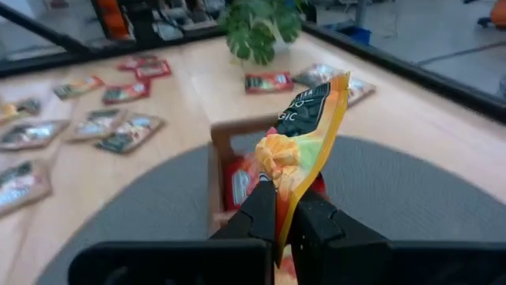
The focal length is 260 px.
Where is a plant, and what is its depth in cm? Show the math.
Pixel: (254, 19)
Edge pixels: (228, 32), (298, 32)
Apparent size = 298 - 228 = 70 px
Physical size ≈ 12.4 cm
Distance from the camera = focal length * physical size / apparent size = 260 * 12.4 / 70 = 46.1 cm
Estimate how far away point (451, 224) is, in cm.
19.5
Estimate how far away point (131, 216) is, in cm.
22.5
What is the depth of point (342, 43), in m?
0.51
